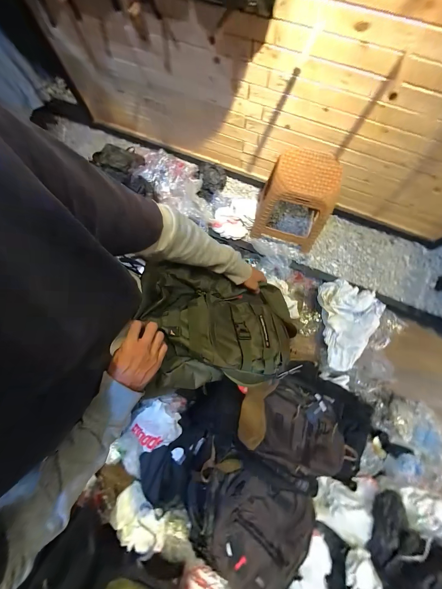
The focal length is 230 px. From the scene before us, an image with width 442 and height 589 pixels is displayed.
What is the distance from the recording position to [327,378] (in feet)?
4.421

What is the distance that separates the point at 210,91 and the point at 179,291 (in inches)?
45.63

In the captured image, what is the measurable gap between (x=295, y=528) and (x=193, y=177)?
1778 millimetres

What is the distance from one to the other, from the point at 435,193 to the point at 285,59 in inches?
35.46

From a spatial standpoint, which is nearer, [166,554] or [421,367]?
[166,554]

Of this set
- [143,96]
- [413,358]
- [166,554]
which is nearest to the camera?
[166,554]

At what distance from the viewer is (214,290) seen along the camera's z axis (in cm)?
62.7

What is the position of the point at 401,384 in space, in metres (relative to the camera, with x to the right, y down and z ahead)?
(1.125, 0.561, 1.416)

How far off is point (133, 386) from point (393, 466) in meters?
1.499

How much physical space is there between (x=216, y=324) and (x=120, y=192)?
31.5cm

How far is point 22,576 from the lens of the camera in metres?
0.297

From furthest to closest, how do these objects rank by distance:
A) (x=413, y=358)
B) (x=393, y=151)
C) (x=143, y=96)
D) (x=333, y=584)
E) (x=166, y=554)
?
1. (x=413, y=358)
2. (x=143, y=96)
3. (x=166, y=554)
4. (x=393, y=151)
5. (x=333, y=584)

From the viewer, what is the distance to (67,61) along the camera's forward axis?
50.67 inches

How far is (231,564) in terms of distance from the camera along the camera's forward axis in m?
0.887

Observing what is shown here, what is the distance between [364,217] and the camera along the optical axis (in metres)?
1.393

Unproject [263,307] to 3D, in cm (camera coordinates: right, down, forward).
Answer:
(11.6, 3.5, 62.0)

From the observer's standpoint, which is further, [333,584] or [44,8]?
[44,8]

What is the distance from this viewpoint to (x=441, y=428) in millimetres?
1305

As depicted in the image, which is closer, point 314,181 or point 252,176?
point 314,181

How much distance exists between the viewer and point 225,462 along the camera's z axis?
1.019 metres

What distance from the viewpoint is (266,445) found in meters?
0.955

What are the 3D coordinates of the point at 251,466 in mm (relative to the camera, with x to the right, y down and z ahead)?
(134, 748, 987)

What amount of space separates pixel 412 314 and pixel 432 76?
1128 mm
